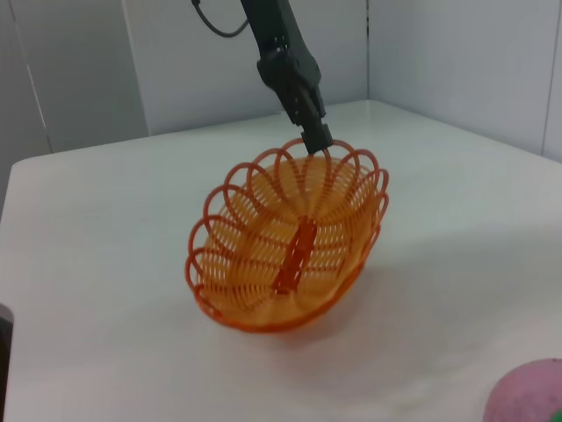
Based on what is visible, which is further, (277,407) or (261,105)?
(261,105)

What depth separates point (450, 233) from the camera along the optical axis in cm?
46.9

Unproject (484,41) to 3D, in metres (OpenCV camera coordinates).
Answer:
(0.254, -0.219, 0.690)

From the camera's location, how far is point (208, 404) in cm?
30.3

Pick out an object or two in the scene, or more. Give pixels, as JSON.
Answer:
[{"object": "basket", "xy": [285, 247]}]

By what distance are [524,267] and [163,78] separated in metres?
0.631

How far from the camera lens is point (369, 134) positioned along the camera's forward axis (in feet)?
2.520

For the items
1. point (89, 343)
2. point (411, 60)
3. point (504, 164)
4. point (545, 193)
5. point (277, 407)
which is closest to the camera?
point (277, 407)

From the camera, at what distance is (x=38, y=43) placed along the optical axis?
0.999 m

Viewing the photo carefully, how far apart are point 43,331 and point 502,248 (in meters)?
0.358

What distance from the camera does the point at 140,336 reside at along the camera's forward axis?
1.208 ft

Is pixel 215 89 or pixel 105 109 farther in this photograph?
pixel 105 109

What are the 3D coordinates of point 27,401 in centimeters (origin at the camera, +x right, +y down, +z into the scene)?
(-15.4, 11.2, 31.8)

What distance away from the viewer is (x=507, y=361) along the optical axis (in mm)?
316

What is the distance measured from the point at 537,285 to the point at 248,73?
2.061ft

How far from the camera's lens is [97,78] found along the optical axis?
1.057 meters

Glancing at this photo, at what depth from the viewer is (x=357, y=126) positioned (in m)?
0.818

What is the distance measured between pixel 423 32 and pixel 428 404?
64.3 centimetres
